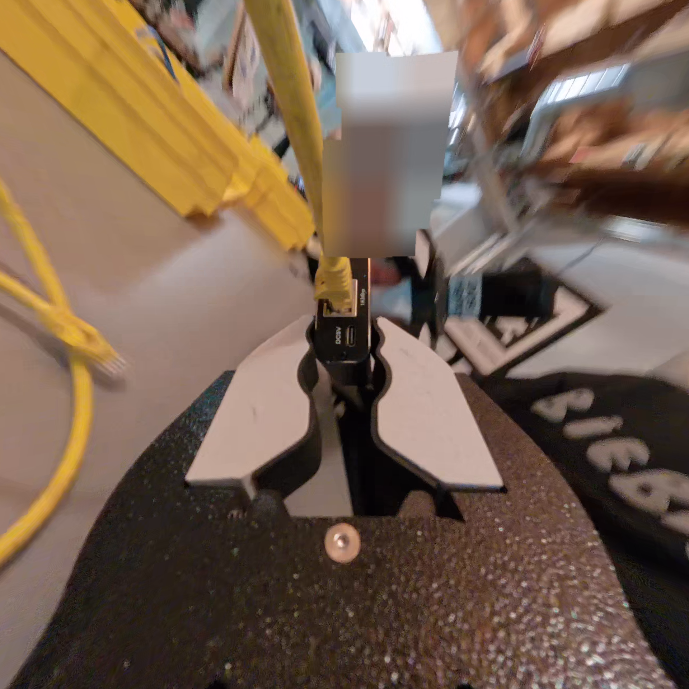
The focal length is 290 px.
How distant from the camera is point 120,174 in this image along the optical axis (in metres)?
0.30

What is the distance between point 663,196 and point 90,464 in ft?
11.82

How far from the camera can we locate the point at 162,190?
1.104 feet

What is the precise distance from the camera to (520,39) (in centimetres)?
271.5

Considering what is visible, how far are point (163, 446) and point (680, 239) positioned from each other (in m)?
3.69

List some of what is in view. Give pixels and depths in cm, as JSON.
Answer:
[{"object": "yellow bin", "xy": [149, 123], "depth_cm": 30.2}]

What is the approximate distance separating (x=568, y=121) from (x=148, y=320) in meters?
3.75

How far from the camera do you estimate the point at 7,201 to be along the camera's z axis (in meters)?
0.17

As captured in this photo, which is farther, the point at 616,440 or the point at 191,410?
the point at 616,440

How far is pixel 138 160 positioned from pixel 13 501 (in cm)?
35.7

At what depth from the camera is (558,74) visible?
97.53 inches

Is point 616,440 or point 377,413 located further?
point 616,440

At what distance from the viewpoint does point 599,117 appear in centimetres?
237.1

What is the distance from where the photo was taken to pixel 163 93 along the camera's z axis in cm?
28.9

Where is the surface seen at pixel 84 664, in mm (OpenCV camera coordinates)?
(-34, 41, 37)

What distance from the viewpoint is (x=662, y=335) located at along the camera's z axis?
7.150ft

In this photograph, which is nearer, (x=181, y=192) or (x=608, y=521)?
(x=608, y=521)

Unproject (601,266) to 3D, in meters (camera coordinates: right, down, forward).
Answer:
(2.511, -0.763, 2.827)
